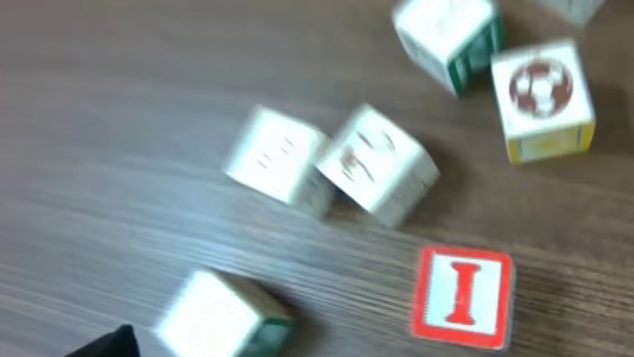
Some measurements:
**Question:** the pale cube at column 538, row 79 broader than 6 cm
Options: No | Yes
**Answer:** No

